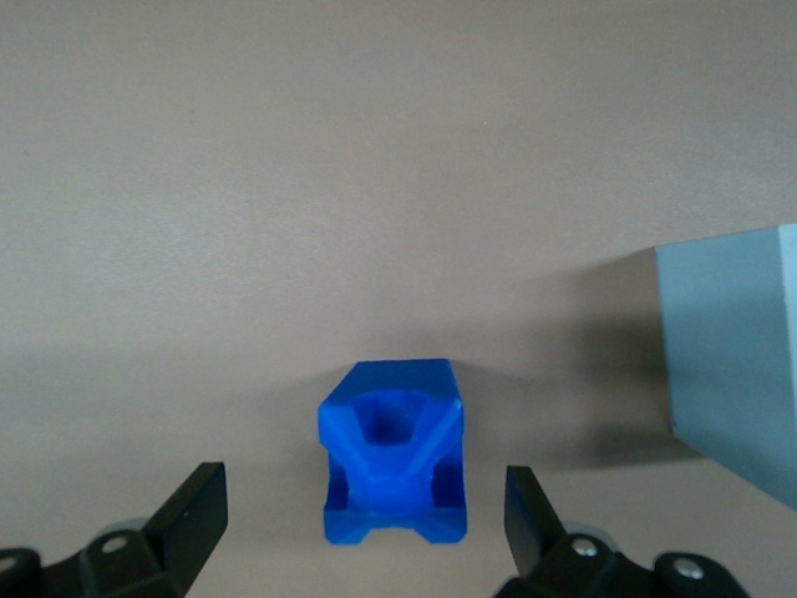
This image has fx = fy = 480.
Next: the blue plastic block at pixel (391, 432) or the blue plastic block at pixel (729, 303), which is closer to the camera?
blue plastic block at pixel (391, 432)
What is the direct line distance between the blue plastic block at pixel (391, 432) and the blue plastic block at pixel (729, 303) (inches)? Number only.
5.2
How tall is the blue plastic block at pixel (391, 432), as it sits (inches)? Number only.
3.4
